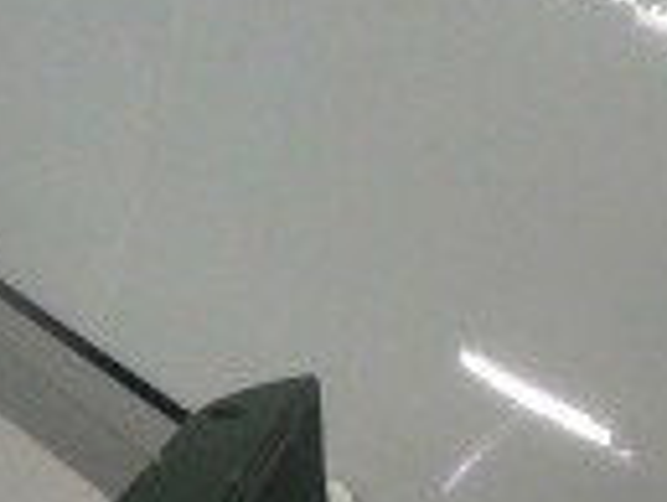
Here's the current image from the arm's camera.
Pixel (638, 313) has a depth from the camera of 16.3 centimeters.
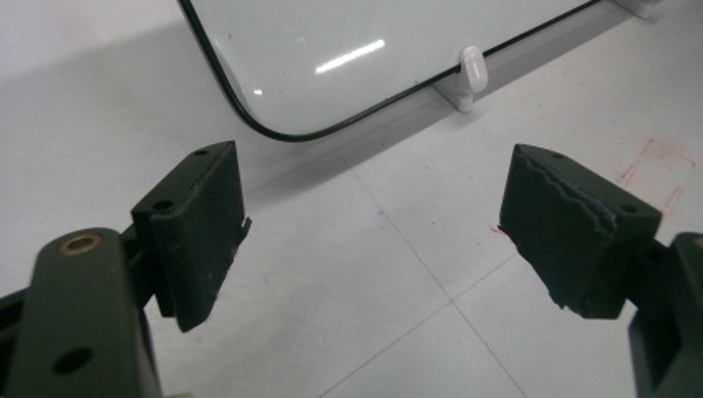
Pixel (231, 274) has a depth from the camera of 15.2 centimeters.
